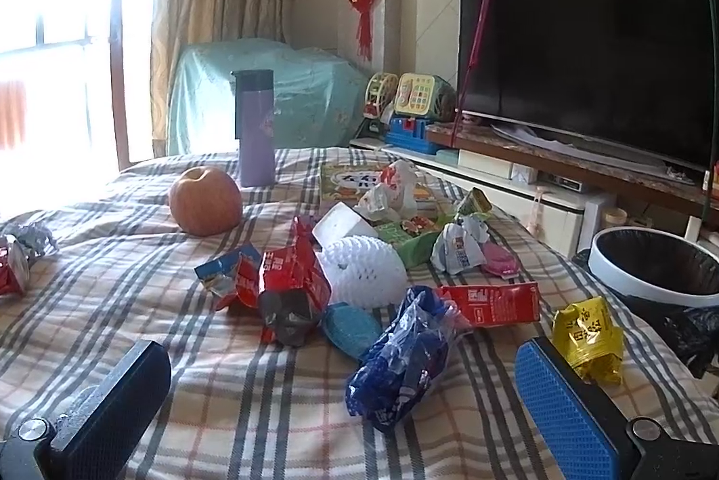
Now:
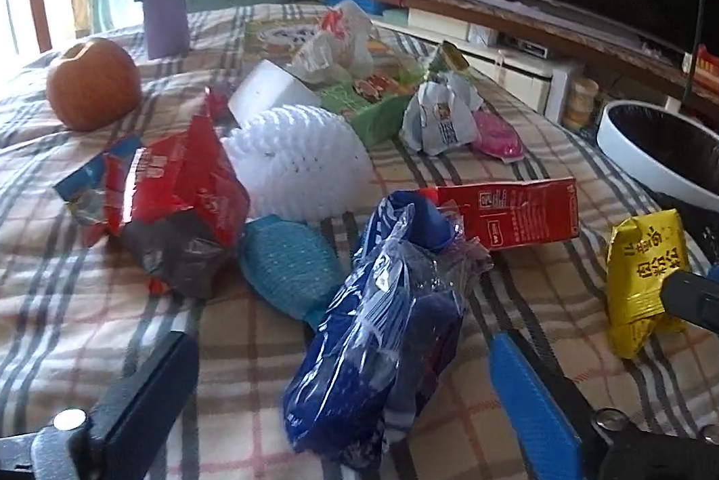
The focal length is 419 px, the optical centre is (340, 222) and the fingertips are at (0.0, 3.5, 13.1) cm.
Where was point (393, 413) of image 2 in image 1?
[404, 388]
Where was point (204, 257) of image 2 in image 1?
[297, 324]
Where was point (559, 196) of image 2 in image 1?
[524, 294]
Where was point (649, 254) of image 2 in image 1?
[582, 326]
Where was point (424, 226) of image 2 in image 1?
[430, 302]
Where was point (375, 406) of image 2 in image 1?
[395, 389]
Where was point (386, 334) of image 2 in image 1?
[403, 349]
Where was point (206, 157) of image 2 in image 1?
[308, 262]
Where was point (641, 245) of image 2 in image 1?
[578, 321]
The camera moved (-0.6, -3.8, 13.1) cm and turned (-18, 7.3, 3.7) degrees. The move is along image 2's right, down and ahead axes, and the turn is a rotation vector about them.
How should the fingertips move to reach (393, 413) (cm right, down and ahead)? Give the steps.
In image 1: (404, 388)
Lens distortion: large, but it mostly cancels out here
Without the rotation = (404, 388) rotated by (18, -7.3, -3.7) degrees = (353, 245)
Shift in y = 245 − 413 = -168 px
Pixels from centre = 245 − 222 = 23 px
Depth = (focal length × move down − pixels from centre × move ahead) ÷ shift = (419 × (-3.8) − 23 × 13.1) ÷ (-168) = (-1592.2 − 301.3) ÷ (-168) = -1893.5 ÷ (-168) = 11.3 cm
Right of the camera ≈ 1.6 cm
Down from the camera ≈ 5.5 cm
Offset = (right, down, depth) − fingertips = (1.6, 5.5, 11.3) − (0.0, 3.5, 13.1) = (1.6, 2.0, -1.8) cm
Between the fingers? maybe
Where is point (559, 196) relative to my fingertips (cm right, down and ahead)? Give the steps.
In image 1: (524, 294)
Lens distortion: large, but it mostly cancels out here
Without the rotation = (524, 294) rotated by (18, -7.3, -3.7) degrees = (463, 151)
Shift in x = 463 − 559 = -96 px
Pixels from centre = 463 − 340 = 123 px
Depth = (focal length × move right − pixels from centre × move ahead) ÷ shift = (419 × (-0.6) − 123 × 13.1) ÷ (-96) = (-251.4 − 1611.3) ÷ (-96) = -1862.7 ÷ (-96) = 19.4 cm
Right of the camera ≈ 11.3 cm
Down from the camera ≈ -1.3 cm
Offset = (right, down, depth) − fingertips = (11.3, -1.3, 19.4) − (0.0, 3.5, 13.1) = (11.3, -4.8, 6.3) cm
Between the fingers? no
